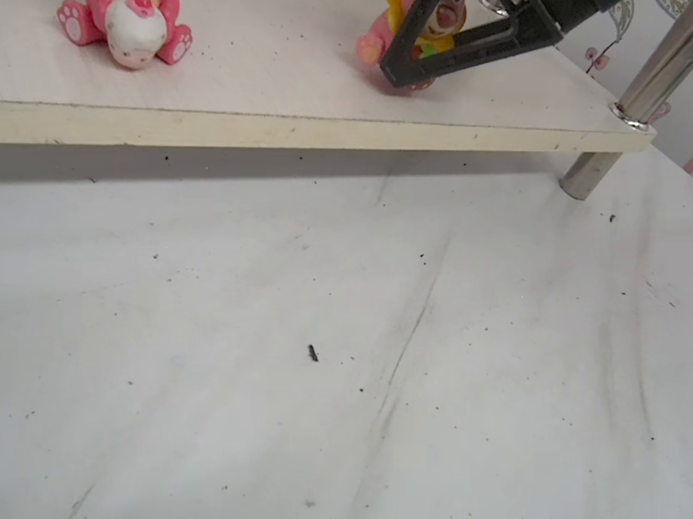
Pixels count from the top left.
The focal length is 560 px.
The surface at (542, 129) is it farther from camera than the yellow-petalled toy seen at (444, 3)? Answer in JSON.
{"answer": true}
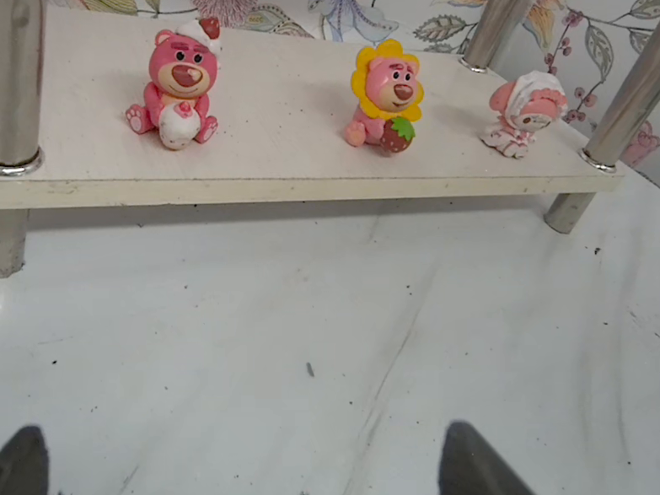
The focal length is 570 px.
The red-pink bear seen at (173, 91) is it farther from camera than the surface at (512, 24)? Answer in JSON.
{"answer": false}
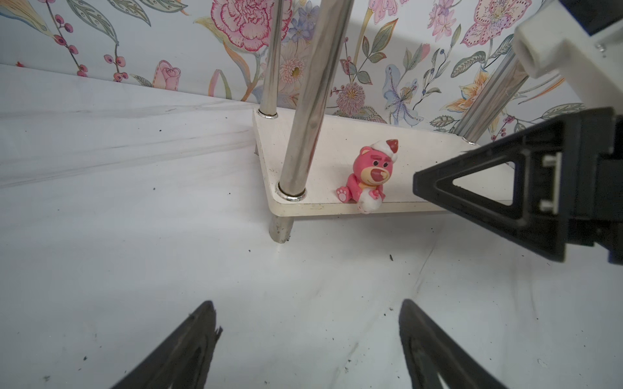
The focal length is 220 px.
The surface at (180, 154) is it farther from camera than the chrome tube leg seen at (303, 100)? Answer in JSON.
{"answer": true}
